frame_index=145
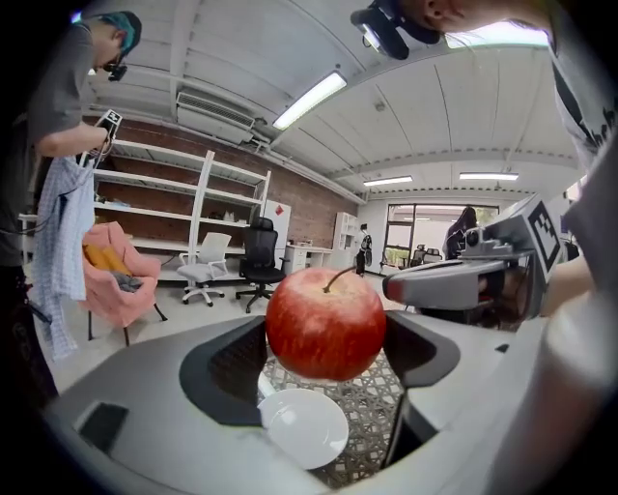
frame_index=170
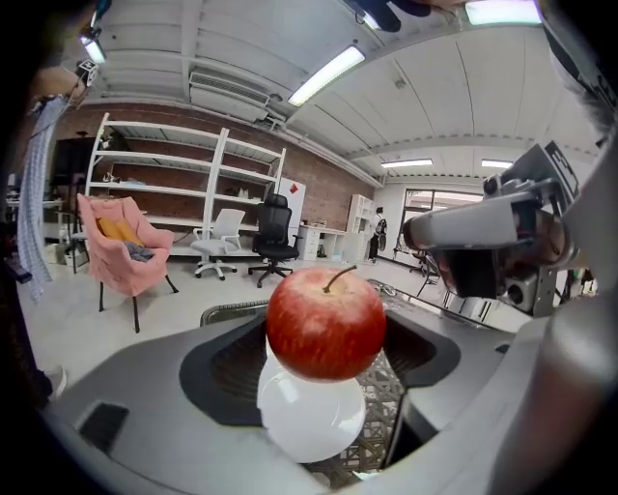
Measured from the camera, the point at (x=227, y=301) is 3.6 ft away.
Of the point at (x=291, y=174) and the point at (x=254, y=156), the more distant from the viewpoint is the point at (x=291, y=174).
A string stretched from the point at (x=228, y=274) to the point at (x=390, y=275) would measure 9.5 ft.
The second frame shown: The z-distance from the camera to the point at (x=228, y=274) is 5.1 ft.
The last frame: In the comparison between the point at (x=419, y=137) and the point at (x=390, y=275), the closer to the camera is the point at (x=419, y=137).
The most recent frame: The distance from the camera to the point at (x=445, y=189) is 10.0 ft.
